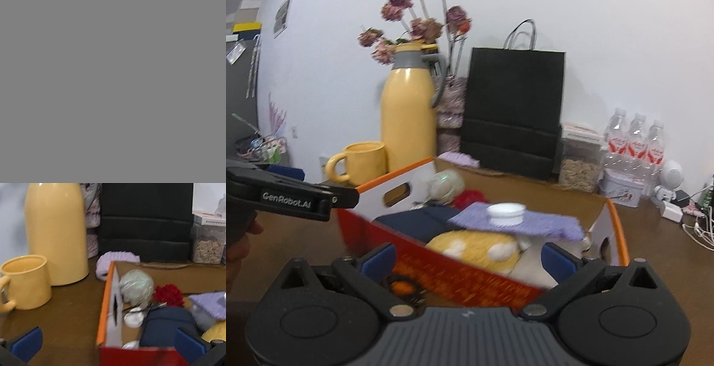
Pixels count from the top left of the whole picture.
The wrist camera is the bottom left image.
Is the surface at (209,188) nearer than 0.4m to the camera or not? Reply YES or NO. NO
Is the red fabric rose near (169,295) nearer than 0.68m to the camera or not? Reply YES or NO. YES
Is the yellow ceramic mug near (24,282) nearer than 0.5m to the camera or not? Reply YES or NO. YES
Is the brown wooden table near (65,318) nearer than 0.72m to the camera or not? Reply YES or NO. YES
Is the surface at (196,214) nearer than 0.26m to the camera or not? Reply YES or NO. NO
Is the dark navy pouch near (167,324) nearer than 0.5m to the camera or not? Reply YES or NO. YES
